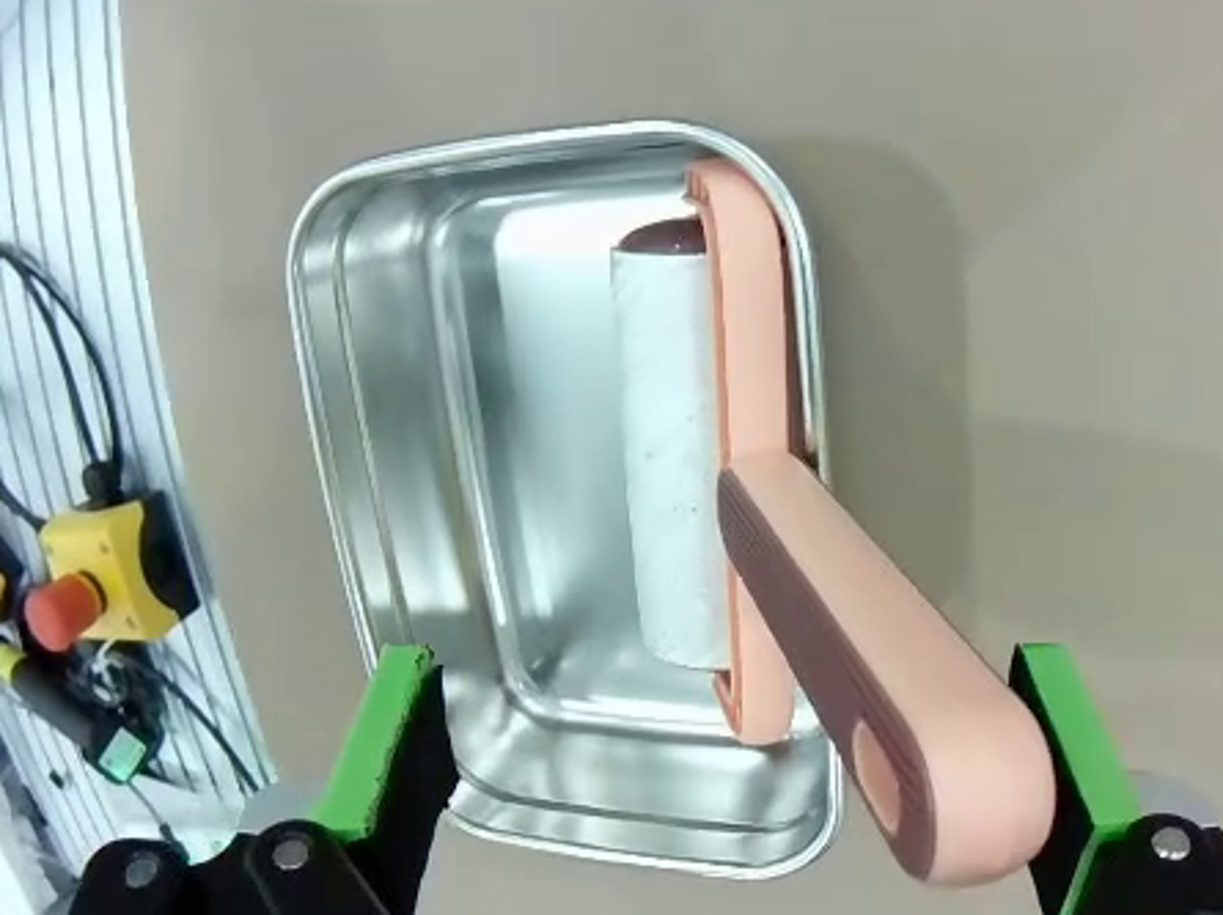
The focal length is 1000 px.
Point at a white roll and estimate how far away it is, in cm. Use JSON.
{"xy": [660, 284], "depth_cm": 20.6}
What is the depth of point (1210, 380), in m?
0.228
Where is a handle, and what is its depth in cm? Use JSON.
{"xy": [946, 757], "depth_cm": 10.7}
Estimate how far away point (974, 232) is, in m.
0.234
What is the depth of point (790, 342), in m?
0.201
